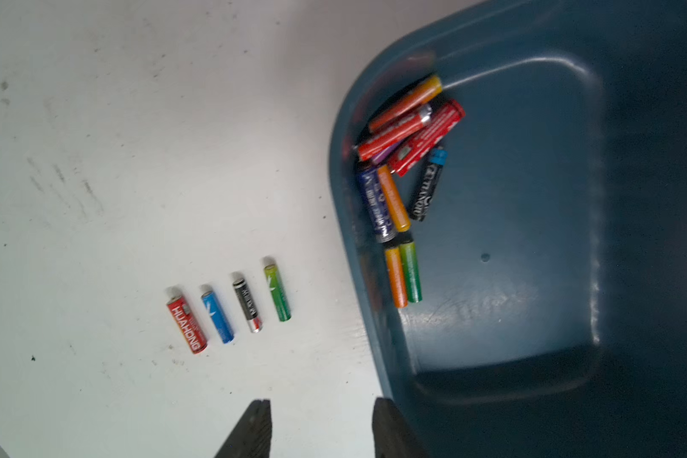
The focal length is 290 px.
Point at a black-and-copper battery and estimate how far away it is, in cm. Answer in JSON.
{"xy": [241, 287], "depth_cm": 22.2}
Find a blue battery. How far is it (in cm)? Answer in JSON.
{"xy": [210, 299], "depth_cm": 23.0}
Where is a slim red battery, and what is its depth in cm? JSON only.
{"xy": [179, 306], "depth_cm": 23.2}
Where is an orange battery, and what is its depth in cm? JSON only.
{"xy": [397, 209], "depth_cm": 18.5}
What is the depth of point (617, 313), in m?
0.178
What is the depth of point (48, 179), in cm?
22.5
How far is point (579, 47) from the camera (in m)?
0.143
